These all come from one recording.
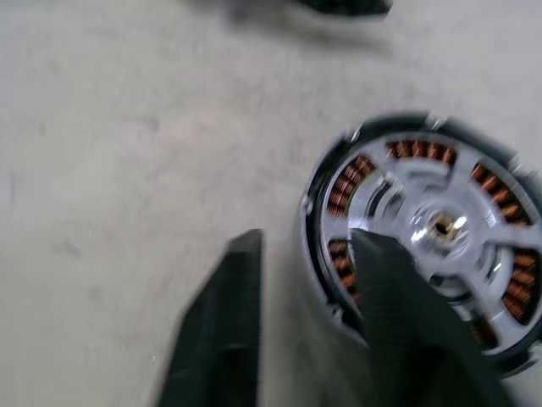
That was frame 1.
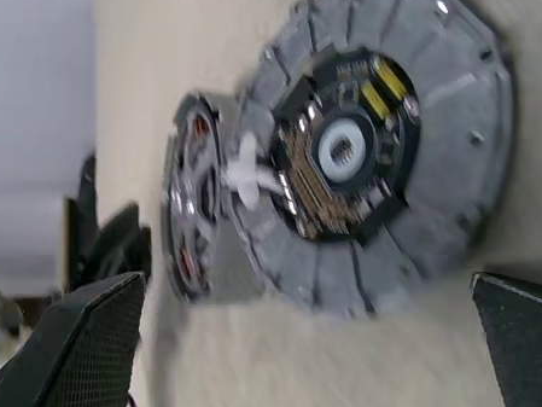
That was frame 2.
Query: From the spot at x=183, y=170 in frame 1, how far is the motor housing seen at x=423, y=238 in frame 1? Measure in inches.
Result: 4.2 inches
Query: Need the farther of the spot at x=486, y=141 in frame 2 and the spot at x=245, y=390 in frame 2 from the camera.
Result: the spot at x=245, y=390 in frame 2
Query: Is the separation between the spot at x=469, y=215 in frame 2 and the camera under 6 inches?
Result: yep
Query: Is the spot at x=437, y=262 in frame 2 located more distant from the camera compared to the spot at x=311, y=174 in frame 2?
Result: nope
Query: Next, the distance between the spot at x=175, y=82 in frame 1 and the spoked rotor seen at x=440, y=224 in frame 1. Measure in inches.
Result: 5.6 inches
